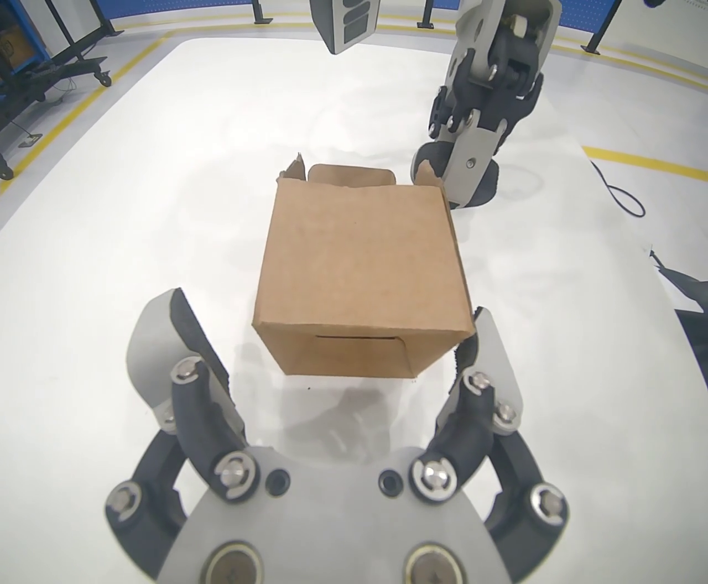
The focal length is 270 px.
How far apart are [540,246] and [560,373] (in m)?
0.112

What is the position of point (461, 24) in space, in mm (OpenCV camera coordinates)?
(75, -167, 149)

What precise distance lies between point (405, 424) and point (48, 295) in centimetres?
26.9

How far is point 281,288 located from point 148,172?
0.850 feet

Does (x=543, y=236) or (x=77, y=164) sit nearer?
(x=543, y=236)

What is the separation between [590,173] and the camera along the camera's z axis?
0.278 meters

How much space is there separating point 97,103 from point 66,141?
43.2 cm

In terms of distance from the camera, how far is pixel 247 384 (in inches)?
6.25

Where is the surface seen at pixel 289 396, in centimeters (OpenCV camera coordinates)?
(-2.9, 5.9, 15.7)

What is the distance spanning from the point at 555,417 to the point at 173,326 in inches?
8.21

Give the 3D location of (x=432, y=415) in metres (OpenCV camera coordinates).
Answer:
(0.055, 0.070, 0.153)

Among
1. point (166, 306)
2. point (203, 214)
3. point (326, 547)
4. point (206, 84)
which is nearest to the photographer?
point (326, 547)

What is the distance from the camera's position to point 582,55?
76.49 inches

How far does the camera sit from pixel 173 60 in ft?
1.255

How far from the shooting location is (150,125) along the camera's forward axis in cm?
29.2

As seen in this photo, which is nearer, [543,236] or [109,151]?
[543,236]

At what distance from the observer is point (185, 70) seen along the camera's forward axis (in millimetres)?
364

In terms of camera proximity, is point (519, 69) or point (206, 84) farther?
point (206, 84)

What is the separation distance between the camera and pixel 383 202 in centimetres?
11.7

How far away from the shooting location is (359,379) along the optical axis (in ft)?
0.534

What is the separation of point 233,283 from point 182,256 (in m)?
0.051

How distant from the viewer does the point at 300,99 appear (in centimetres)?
32.4

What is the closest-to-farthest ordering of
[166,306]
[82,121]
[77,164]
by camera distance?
[166,306] < [77,164] < [82,121]
